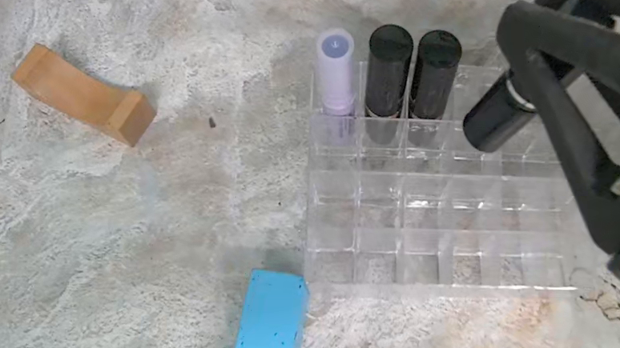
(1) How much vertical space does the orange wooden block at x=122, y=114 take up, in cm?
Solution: 2.2 centimeters.
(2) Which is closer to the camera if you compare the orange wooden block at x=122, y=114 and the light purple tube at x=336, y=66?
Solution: The light purple tube.
